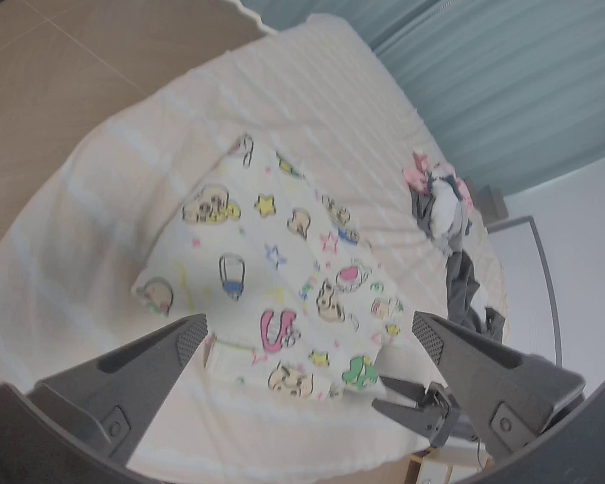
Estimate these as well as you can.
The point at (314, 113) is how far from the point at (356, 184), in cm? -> Around 16.3 centimetres.
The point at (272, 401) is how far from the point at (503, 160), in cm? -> Around 213.0 centimetres.
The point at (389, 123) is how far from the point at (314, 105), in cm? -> Around 39.1 centimetres.
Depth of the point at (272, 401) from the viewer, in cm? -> About 21.1 centimetres.
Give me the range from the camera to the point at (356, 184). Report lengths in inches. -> It's roughly 16.2 inches from the lens.
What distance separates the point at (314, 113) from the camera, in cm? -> Estimated at 38.4 centimetres.
